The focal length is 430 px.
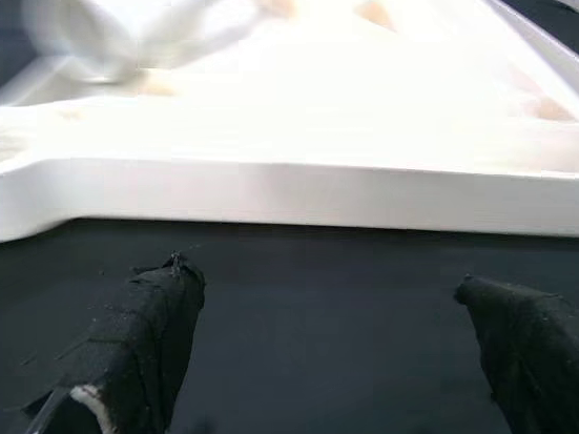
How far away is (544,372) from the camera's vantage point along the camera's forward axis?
6.9cm

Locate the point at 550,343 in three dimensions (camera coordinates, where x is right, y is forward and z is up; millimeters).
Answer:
(43, 68, -21)

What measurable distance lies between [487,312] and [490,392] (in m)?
0.028

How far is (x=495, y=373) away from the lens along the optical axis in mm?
89

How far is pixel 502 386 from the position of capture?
8.5 cm

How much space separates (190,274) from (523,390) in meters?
0.074

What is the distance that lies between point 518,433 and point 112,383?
7.5 cm

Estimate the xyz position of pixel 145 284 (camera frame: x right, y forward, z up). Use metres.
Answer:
(-0.029, 0.088, -0.014)

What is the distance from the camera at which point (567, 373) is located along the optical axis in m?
0.064

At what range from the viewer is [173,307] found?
0.264 feet

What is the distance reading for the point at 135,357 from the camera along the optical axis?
0.065m

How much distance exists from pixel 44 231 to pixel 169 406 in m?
0.114

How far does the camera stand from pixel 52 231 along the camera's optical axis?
17.0 centimetres

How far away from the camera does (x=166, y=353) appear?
75 mm

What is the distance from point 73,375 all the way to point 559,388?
0.073 metres

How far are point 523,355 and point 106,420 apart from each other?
70 millimetres

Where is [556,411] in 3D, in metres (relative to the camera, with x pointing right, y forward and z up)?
(0.043, 0.067, -0.032)

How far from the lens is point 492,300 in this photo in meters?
0.089
